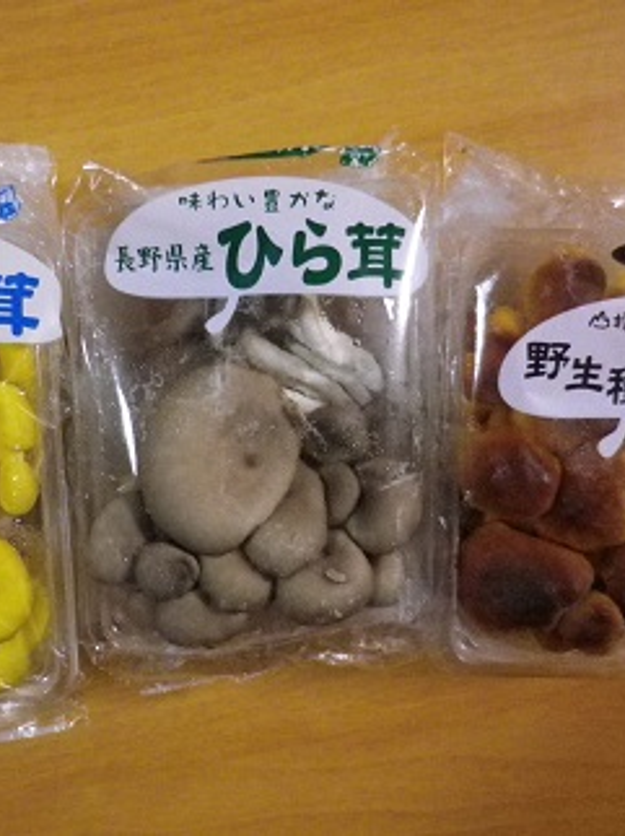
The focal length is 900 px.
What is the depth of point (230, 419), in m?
0.282
